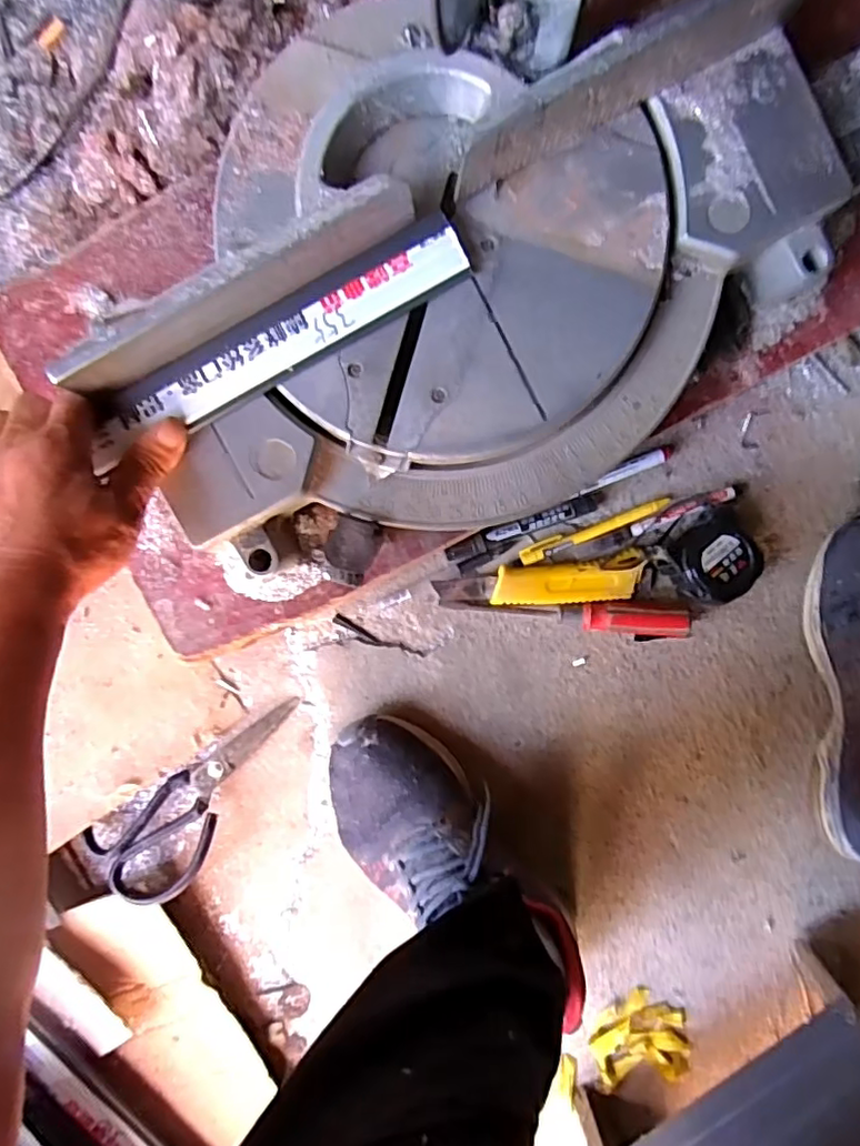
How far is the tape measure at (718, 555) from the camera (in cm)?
51.5
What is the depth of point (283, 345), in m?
0.400
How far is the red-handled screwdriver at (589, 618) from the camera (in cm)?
52.9
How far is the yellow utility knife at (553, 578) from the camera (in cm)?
53.0
